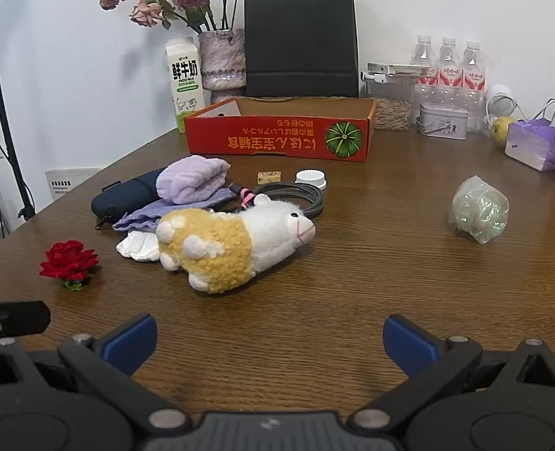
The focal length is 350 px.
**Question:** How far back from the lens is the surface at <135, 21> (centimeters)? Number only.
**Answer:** 61.7

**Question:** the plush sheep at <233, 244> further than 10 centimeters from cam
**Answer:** yep

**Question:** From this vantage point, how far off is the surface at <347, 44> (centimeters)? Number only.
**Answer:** 64.6

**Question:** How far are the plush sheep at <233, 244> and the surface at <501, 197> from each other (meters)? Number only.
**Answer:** 0.266

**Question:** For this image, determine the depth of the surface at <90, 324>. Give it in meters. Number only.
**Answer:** 0.246

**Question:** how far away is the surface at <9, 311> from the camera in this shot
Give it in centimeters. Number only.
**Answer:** 13.0

